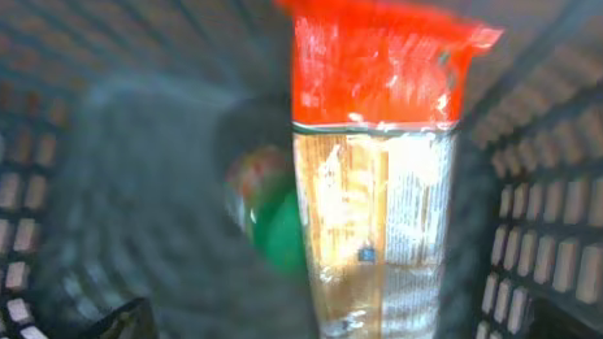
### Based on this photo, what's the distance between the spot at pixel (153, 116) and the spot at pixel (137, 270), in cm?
13.1 cm

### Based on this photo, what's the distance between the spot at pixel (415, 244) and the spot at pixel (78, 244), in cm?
29.7 cm

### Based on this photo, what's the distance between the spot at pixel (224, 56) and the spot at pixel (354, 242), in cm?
15.1 cm

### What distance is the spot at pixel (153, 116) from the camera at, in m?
0.375 m

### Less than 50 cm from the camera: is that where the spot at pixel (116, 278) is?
yes

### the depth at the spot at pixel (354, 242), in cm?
22.5 cm

